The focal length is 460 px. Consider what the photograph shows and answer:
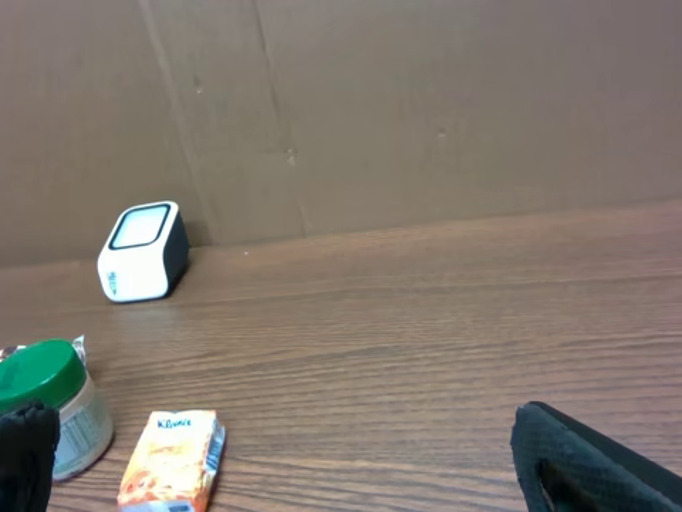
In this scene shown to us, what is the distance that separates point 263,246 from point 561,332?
0.39 meters

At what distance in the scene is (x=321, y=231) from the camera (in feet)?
2.15

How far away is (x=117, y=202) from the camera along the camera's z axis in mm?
680

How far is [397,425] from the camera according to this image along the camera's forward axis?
32.9 centimetres

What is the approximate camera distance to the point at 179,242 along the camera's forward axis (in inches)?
23.55

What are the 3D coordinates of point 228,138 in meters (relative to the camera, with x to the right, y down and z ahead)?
(-0.154, -0.159, 0.611)

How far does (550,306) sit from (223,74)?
45.6 centimetres

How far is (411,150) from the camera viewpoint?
58.7 centimetres

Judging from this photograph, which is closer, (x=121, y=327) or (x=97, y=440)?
(x=97, y=440)

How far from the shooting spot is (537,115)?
0.55 m

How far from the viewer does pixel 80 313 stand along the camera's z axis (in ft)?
1.82

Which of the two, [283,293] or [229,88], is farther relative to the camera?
[229,88]

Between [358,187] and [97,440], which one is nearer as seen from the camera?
[97,440]

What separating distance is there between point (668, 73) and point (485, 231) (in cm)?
24.3

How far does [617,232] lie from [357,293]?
0.950 feet

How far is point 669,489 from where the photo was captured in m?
0.07

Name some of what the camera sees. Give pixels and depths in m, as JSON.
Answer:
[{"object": "cardboard wall", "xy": [412, 100], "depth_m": 0.560}, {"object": "scanner", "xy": [144, 253], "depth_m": 0.537}]

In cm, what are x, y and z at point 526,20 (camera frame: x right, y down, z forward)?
(19.6, -25.1, 50.9)
